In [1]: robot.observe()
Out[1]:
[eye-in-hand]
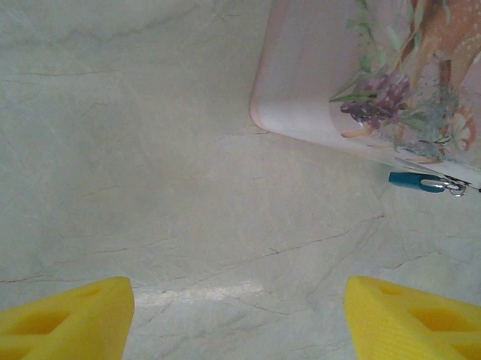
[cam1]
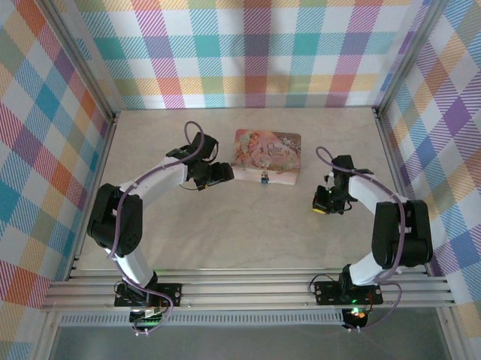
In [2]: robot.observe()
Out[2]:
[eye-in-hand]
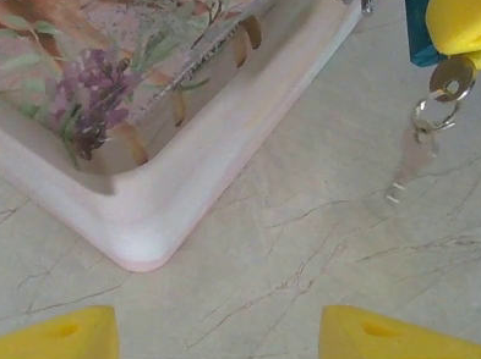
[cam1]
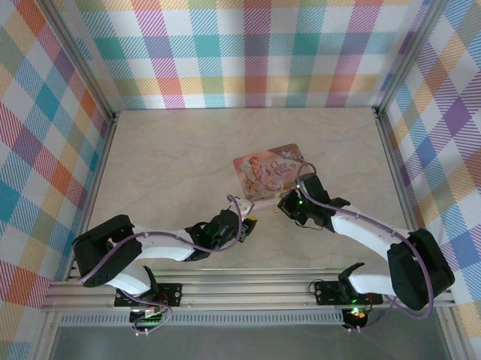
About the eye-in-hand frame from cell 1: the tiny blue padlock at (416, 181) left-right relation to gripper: Right
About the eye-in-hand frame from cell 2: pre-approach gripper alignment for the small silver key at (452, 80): Right by 6.6 cm, then up by 3.1 cm
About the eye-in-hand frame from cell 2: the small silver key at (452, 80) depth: 13.5 cm
